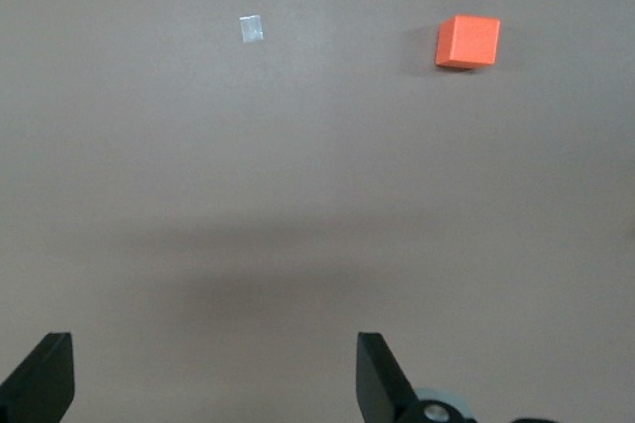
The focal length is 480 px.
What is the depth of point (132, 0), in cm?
57.0
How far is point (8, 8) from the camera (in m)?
0.58
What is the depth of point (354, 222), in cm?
58.9
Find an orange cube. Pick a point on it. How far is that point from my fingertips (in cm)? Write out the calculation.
Where the fingertips would meet: at (216, 343), depth ≈ 16.4 cm
Orange cube: at (466, 44), depth ≈ 51.8 cm
Ahead = object depth − fingertip depth = 51.8 − 16.4 = 35.4 cm
Right of the fingertips ≈ 24.9 cm
Down from the fingertips ≈ -19.0 cm
Distance = √(ahead² + right² + down²) = √(35.4² + 24.9² + (-19.0)²) = 47.3 cm
